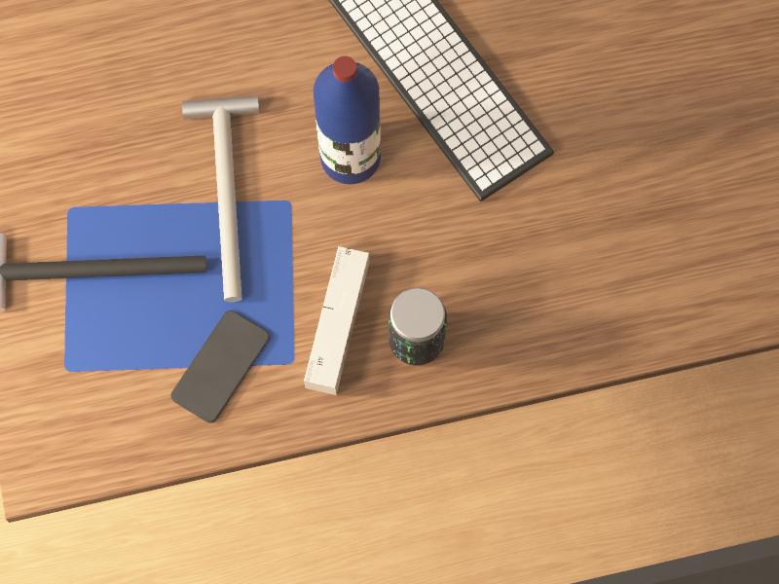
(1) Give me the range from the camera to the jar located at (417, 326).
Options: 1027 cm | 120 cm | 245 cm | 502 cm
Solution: 245 cm
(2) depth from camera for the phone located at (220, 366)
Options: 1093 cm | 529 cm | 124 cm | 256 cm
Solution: 256 cm
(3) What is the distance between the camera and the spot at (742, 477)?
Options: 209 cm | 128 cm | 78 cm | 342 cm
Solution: 342 cm
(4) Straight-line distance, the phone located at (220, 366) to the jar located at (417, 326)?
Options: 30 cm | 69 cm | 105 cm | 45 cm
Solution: 30 cm
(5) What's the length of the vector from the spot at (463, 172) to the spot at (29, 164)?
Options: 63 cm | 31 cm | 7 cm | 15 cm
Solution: 63 cm
